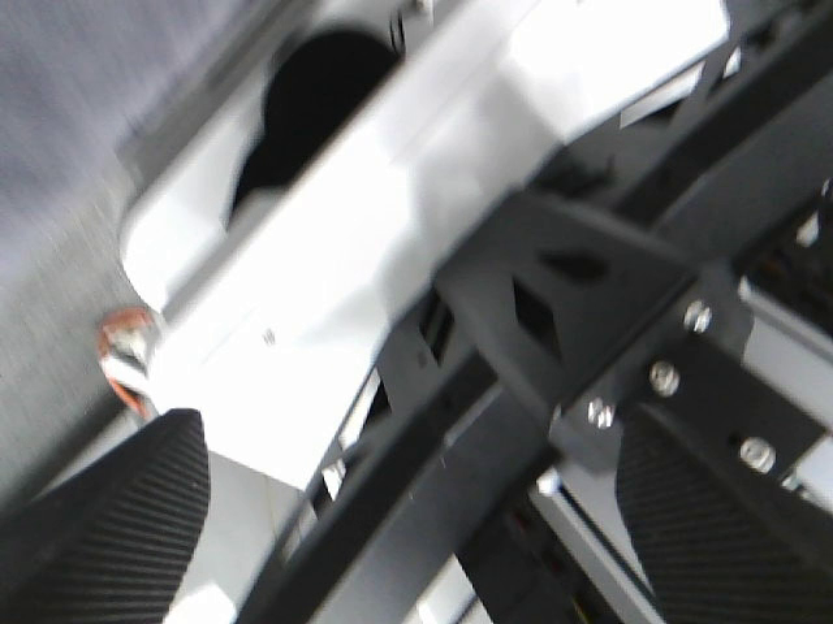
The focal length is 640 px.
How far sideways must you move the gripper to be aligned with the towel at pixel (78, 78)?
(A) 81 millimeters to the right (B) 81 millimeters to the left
B

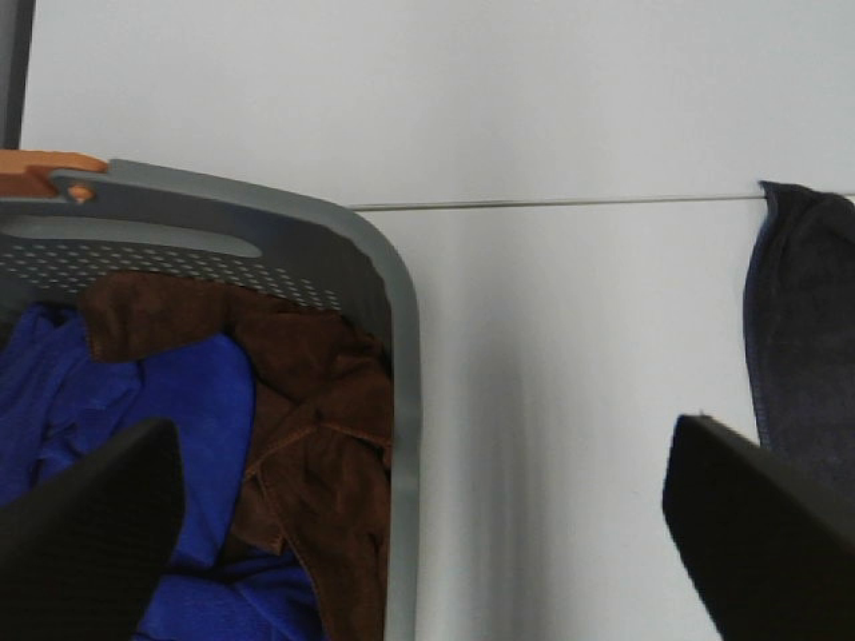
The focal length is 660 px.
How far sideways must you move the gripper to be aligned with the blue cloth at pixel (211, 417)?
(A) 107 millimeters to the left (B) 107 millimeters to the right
A

